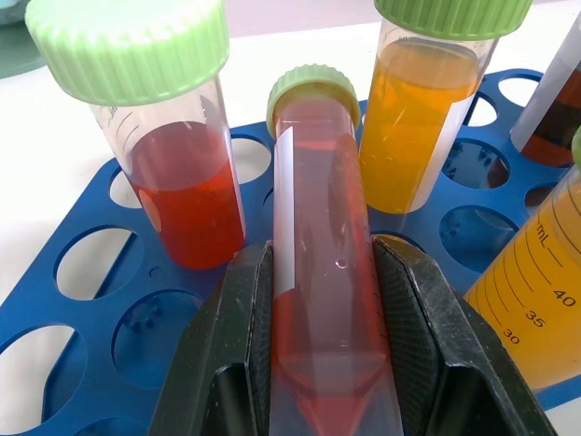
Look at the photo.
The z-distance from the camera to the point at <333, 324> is 8.2 cm.
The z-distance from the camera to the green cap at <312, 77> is 12.9 cm.
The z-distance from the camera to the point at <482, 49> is 10.0 cm.
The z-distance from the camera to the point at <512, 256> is 9.5 cm.
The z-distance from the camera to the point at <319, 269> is 8.9 cm.
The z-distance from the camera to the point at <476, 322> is 6.3 cm.
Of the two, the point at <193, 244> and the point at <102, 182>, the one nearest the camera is the point at <193, 244>.
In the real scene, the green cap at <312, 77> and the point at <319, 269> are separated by 7.3 cm, point to point.
